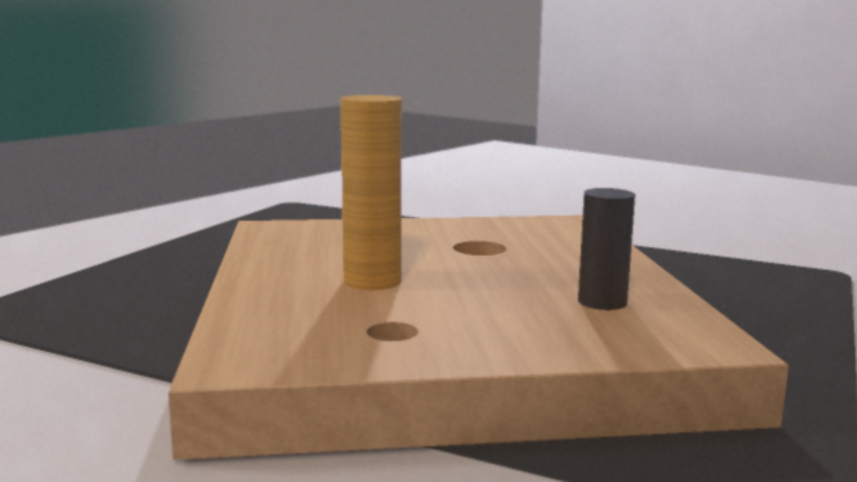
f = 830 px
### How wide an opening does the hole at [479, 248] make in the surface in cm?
About 2.3 centimetres

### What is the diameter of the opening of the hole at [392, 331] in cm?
About 1.6 centimetres

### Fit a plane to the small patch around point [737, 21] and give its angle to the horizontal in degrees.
About 90°

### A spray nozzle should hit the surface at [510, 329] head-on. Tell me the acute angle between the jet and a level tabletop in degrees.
About 90°

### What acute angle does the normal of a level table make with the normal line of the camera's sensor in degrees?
About 74°

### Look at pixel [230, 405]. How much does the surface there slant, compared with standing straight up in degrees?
About 0°

